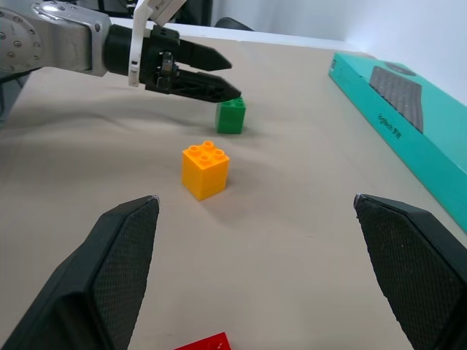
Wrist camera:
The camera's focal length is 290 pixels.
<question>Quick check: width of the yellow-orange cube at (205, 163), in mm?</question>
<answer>41 mm</answer>
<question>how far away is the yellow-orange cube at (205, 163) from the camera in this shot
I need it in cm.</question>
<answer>23.9 cm</answer>
